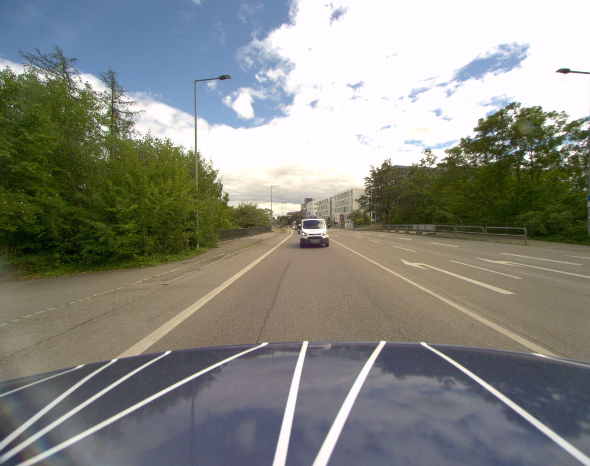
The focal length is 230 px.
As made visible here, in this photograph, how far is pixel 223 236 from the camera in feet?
63.0

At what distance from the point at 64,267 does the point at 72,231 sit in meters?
1.54

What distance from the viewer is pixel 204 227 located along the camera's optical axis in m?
15.0

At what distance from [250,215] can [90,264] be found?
1407 inches

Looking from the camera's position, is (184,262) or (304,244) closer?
(184,262)

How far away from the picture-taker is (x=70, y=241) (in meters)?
9.58

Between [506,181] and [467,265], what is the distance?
1908cm

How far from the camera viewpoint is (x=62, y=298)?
6.61m

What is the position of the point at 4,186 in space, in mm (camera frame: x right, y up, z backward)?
(-10702, 1727, -8997)

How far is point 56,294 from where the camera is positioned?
712 centimetres

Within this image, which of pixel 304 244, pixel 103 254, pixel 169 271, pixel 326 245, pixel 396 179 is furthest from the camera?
pixel 396 179

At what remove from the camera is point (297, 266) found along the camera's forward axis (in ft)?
30.8

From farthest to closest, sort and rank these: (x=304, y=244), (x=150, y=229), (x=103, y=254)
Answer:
1. (x=304, y=244)
2. (x=150, y=229)
3. (x=103, y=254)

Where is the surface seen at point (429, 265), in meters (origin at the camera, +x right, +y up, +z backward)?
(5.20, -1.25, -8.54)

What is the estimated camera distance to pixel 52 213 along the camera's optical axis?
9.41 m

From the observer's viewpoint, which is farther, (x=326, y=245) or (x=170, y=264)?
(x=326, y=245)

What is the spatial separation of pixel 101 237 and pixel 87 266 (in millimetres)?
2052

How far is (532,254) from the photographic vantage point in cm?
1046

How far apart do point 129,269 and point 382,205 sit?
53.6 metres

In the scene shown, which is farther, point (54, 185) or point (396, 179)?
point (396, 179)

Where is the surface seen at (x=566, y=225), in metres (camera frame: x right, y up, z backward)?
(17.29, 0.47, -13.63)

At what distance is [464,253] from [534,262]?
3.10 meters

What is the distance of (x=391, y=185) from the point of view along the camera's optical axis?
48126 mm
